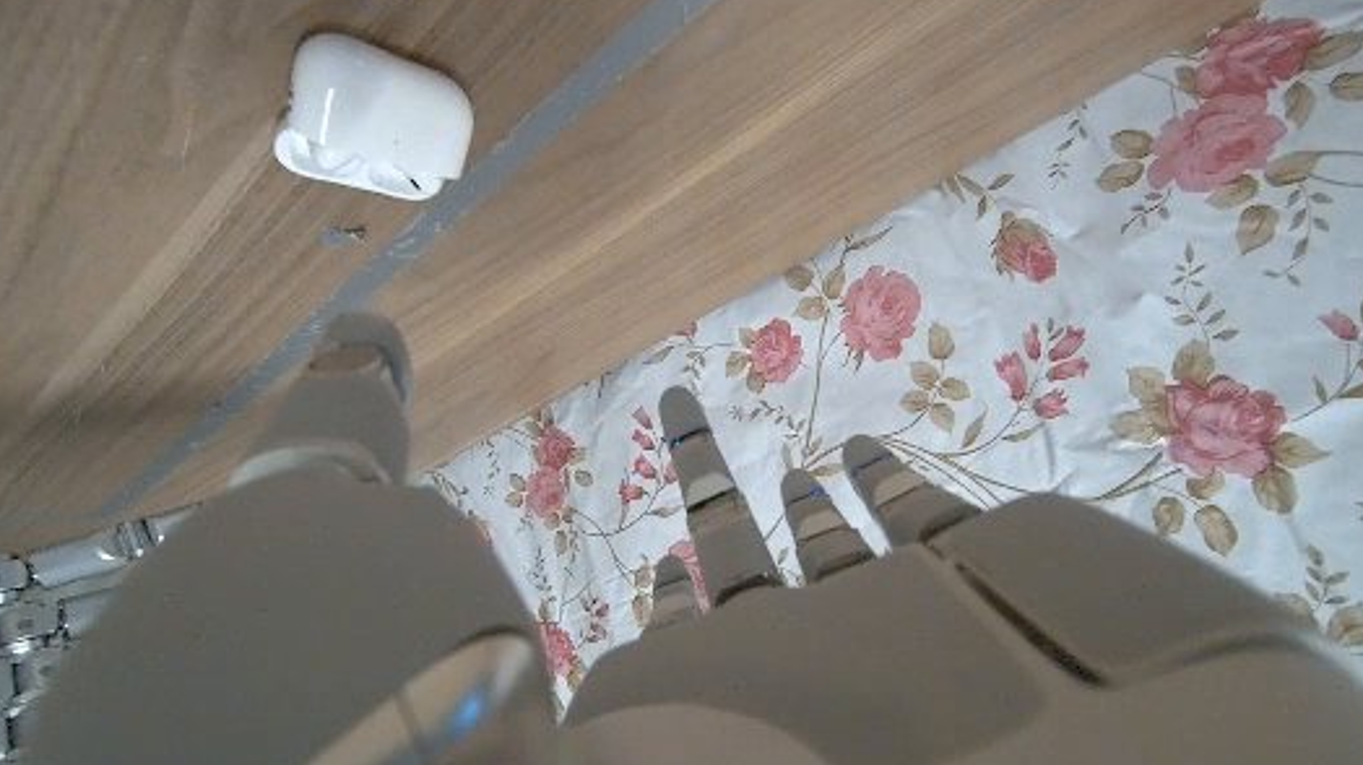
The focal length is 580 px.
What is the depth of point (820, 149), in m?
0.34
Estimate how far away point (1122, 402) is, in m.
0.37
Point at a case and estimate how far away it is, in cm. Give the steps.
Pixel: (373, 115)
Edge pixels: (362, 187), (392, 53)
Span in pixels = √((392 - 362)² + (187 - 53)²) = 137 px
Actual span ≈ 4.7 cm
Distance = focal length · actual span / span in pixels = 580 · 4.7 / 137 = 19.9 cm
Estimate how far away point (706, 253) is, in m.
0.41
